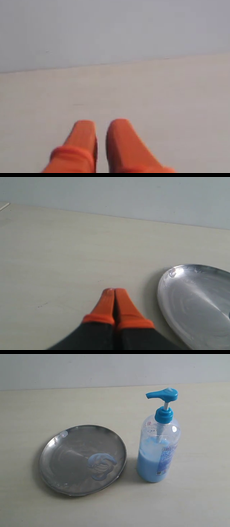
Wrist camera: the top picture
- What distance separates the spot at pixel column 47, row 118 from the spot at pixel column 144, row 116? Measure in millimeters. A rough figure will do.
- 175 millimeters
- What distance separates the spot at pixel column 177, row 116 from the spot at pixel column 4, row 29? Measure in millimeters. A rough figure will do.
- 386 millimeters
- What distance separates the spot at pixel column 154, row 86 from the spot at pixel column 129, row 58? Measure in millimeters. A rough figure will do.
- 100 millimeters
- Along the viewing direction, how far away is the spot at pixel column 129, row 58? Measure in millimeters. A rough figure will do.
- 730 millimeters
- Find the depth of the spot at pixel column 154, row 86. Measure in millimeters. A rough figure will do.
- 664 millimeters
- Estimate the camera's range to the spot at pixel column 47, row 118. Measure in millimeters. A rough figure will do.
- 600 millimeters
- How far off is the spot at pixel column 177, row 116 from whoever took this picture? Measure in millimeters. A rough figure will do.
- 586 millimeters
